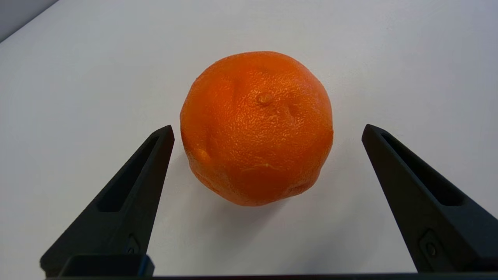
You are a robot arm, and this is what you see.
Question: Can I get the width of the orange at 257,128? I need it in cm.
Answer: Approximately 6.6 cm.

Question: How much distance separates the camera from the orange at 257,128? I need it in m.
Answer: Approximately 0.095 m.

